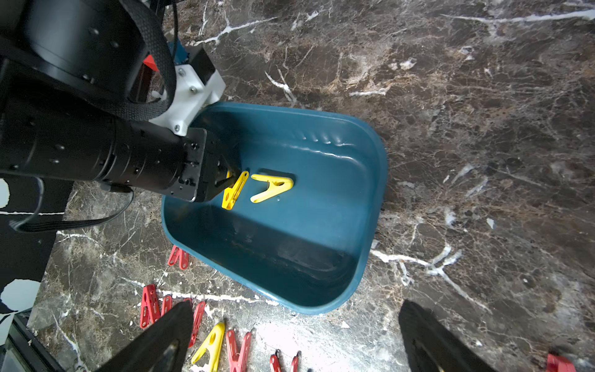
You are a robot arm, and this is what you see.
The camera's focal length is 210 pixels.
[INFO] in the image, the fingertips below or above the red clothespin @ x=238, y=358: above
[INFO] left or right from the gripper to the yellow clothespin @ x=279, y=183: left
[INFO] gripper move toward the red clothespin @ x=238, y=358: left: 0.07 m, down: 0.19 m, forward: 0.08 m
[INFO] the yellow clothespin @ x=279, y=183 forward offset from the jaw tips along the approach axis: 0.18 m
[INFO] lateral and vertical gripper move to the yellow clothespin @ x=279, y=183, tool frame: left: 0.02 m, down: 0.02 m
